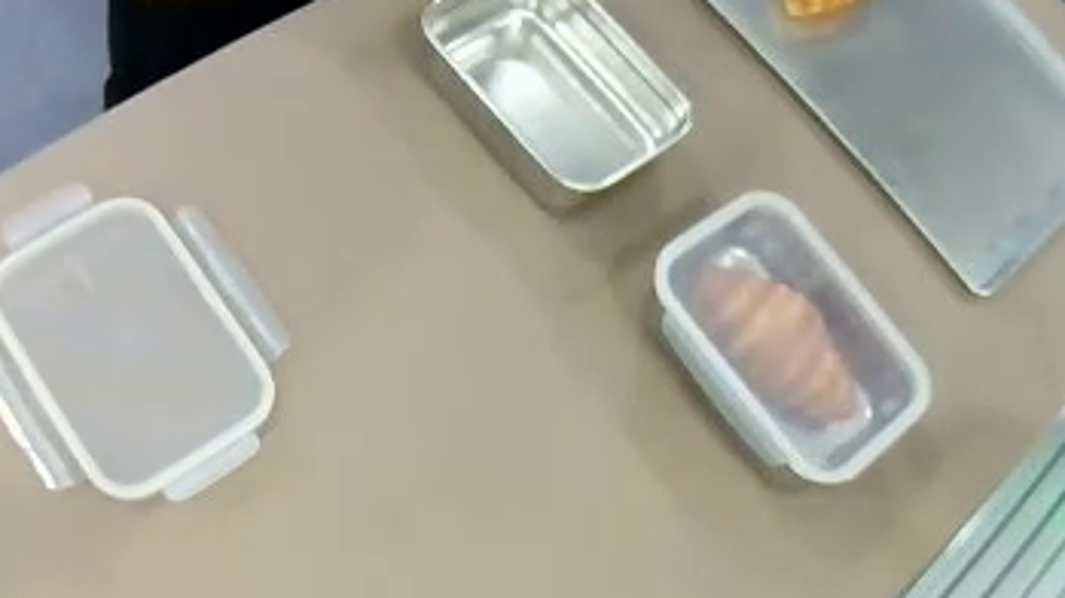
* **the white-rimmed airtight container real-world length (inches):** 7.8
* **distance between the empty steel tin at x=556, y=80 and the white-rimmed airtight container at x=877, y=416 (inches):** 13.4
